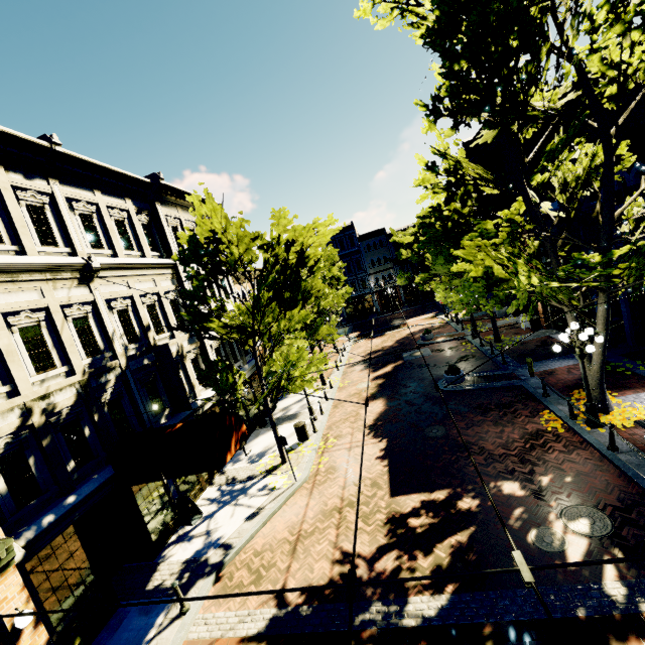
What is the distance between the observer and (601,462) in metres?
9.57

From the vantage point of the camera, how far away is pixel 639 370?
13.4 meters

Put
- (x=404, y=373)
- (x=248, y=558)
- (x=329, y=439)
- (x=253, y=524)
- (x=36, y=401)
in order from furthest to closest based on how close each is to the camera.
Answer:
(x=404, y=373), (x=329, y=439), (x=253, y=524), (x=248, y=558), (x=36, y=401)

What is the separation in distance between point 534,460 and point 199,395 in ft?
45.0

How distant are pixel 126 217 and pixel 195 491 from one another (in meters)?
12.1

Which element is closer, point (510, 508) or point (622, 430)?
point (510, 508)

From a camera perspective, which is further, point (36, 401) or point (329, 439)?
point (329, 439)

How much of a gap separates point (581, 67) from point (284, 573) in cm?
1620

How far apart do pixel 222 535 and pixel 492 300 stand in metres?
12.8

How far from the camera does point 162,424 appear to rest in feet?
41.7

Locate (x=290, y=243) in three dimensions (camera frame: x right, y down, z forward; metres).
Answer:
(-1.18, -2.93, 11.94)

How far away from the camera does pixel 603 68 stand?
738 centimetres

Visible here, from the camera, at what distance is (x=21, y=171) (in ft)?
33.0

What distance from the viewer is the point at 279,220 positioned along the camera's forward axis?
36.7 ft

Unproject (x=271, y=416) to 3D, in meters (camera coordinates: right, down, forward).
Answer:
(-2.25, 4.17, 14.27)

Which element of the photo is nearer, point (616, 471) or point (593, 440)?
point (616, 471)

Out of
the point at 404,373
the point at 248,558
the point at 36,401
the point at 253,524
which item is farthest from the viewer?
the point at 404,373

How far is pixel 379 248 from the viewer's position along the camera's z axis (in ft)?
157

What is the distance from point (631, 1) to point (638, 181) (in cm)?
969

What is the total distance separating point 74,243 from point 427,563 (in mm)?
14531

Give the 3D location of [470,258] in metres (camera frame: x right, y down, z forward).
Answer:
(5.79, -2.51, 12.65)

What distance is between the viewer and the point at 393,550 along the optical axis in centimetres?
872

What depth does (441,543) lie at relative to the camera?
850cm
